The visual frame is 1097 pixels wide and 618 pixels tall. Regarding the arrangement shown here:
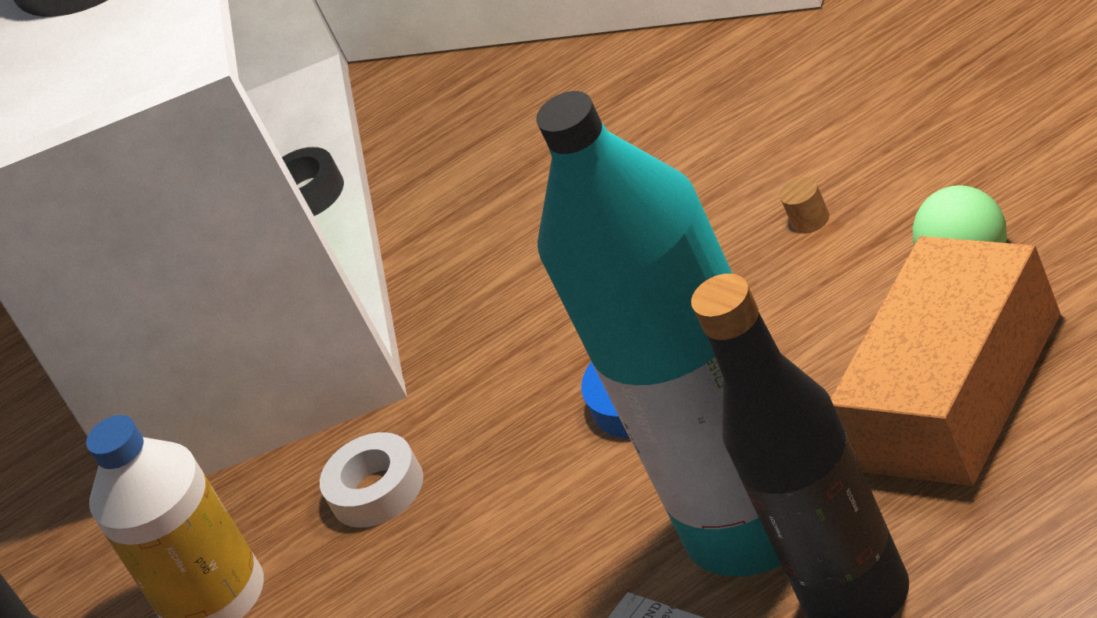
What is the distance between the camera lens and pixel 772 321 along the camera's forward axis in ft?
6.814

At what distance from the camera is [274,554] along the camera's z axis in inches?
82.21

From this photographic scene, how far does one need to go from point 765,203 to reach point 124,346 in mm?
402

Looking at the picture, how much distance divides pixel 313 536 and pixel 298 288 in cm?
14.9

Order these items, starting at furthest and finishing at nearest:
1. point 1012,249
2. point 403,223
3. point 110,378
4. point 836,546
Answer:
1. point 403,223
2. point 110,378
3. point 1012,249
4. point 836,546

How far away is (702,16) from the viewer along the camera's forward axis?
2308 millimetres

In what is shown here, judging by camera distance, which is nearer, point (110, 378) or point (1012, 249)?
point (1012, 249)

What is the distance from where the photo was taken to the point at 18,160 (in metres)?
1.996

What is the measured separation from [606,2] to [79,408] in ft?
1.524

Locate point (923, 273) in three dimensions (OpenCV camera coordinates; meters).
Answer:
(0.212, -0.020, 1.974)

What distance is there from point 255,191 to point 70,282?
0.409ft

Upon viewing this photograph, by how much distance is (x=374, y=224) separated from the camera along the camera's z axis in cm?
227.9

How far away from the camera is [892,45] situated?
2224 millimetres

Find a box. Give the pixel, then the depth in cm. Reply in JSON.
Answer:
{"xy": [946, 359], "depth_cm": 191.7}

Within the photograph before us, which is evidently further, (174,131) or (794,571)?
(174,131)

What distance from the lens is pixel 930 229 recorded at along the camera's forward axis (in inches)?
79.21

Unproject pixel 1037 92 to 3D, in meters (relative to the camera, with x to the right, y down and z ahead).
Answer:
(0.300, -0.133, 2.140)

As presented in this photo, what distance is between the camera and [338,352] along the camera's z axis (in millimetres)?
2118
